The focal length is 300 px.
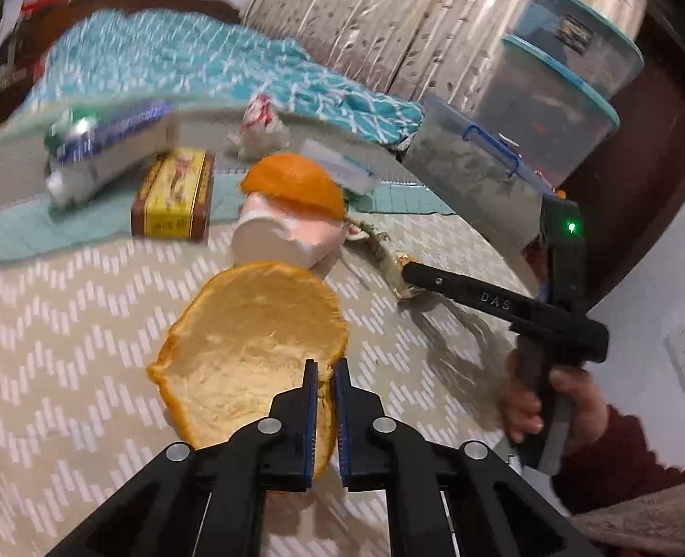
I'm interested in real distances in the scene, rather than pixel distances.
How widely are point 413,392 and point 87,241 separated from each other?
265 millimetres

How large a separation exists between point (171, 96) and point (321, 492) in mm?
567

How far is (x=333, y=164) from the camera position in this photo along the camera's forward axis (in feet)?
1.070

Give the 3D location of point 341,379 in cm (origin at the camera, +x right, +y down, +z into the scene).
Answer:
(0.0, 3.6, 10.2)

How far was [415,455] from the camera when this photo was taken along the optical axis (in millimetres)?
62

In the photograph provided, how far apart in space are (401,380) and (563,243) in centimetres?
15.5

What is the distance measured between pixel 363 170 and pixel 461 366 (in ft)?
0.764

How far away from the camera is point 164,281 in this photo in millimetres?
165

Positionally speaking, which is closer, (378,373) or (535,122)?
(378,373)

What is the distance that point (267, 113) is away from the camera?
0.305 meters

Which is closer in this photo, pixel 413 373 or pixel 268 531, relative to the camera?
pixel 268 531

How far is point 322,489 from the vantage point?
0.124 metres

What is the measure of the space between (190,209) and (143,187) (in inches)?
2.00

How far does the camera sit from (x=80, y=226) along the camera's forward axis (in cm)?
15.6

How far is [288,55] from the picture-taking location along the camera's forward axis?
1.176 metres

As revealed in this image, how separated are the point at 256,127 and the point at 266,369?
0.946 ft

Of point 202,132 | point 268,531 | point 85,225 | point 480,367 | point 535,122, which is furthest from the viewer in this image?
point 535,122

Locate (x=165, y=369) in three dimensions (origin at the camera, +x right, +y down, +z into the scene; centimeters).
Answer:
(-7.5, 3.8, 10.4)

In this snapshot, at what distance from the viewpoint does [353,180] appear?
12.96 inches

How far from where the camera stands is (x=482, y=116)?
2.033 ft

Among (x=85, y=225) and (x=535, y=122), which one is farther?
(x=535, y=122)

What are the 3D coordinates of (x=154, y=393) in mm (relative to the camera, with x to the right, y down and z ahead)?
(-96, 57, 119)

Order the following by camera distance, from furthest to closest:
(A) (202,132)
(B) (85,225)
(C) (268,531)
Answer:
1. (A) (202,132)
2. (B) (85,225)
3. (C) (268,531)
